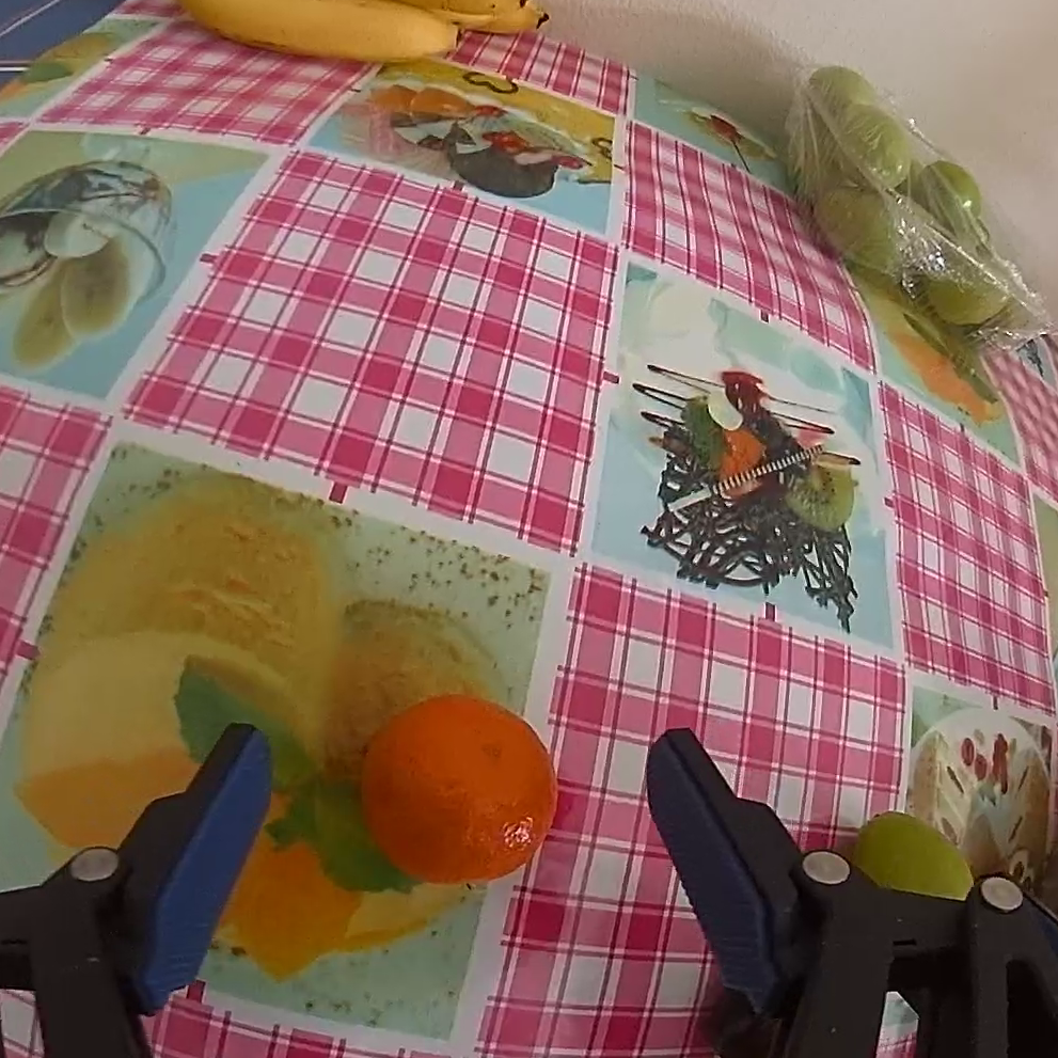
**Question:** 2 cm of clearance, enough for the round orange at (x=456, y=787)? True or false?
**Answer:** false

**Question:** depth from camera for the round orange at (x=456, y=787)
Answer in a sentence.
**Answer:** The camera is separated from the round orange at (x=456, y=787) by 107 mm.

